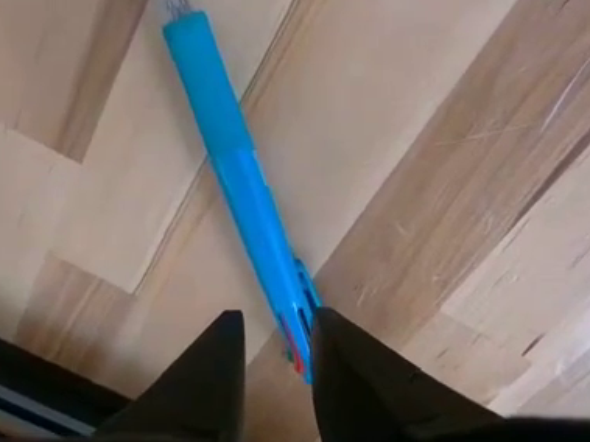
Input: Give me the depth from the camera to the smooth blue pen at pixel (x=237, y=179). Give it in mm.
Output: 152 mm
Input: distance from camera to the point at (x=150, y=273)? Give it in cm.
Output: 17.7 cm
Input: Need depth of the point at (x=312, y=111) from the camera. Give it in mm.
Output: 155 mm
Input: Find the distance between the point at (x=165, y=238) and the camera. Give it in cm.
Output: 17.1 cm
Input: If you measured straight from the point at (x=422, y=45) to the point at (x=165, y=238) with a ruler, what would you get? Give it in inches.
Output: 3.9 in
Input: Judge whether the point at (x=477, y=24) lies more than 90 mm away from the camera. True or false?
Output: true
